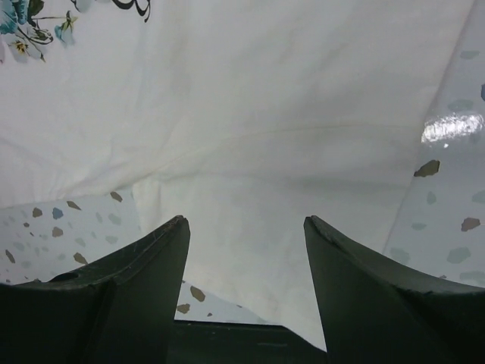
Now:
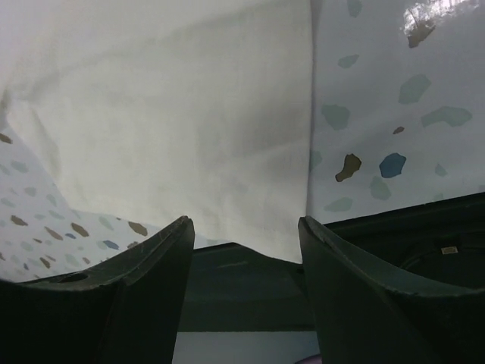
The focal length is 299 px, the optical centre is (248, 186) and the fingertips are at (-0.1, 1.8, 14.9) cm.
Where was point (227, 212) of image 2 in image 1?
[288, 301]
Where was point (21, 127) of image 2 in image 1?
[142, 195]
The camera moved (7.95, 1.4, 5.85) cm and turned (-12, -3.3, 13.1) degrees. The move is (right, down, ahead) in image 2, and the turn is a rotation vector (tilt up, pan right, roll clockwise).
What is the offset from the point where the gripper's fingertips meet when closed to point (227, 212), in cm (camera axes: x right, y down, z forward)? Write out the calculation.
Same point in image 1: (288, 301)
Lens distortion: small
Corrected for the turn = (288, 301) rotated by (12, 3.3, -13.1) degrees = (320, 222)
Parallax in x = 320 - 227 = 93 px
Pixels from centre = 320 - 248 = 72 px
Depth = (focal length * move right - pixels from centre * move ahead) / parallax = (299 * 7.95 - 72 * 5.85) / 93 = (2377.05 - 421.2) / 93 = 1955.85 / 93 = 21.0 cm
Right of the camera = (x - centre x) * depth / focal length = (227 - 248) * 21.0 / 299 = -1.5 cm
Down from the camera = (y - centre y) * depth / focal length = (212 - 186) * 21.0 / 299 = 1.8 cm
Offset = (right, down, depth) - fingertips = (-1.5, 1.8, 21.0) - (-0.1, 1.8, 14.9) = (-1.4, 0.0, 6.1) cm
Would closing now pinch that exact spot? no
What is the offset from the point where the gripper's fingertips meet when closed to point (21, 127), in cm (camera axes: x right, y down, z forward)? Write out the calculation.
Same point in image 1: (142, 195)
Lens distortion: small
Corrected for the turn = (142, 195) rotated by (12, 3.3, -13.1) degrees = (158, 155)
Parallax in x = 158 - 21 = 137 px
Pixels from centre = 158 - 248 = -90 px
Depth = (focal length * move right - pixels from centre * move ahead) / parallax = (299 * 7.95 - (-90) * 5.85) / 137 = (2377.05 - (-526.5)) / 137 = 2903.55 / 137 = 21.2 cm
Right of the camera: about -16.3 cm
Down from the camera: about -4.3 cm
Offset = (right, down, depth) - fingertips = (-16.3, -4.3, 21.2) - (-0.1, 1.8, 14.9) = (-16.2, -6.1, 6.3) cm
Would closing now pinch that exact spot? no
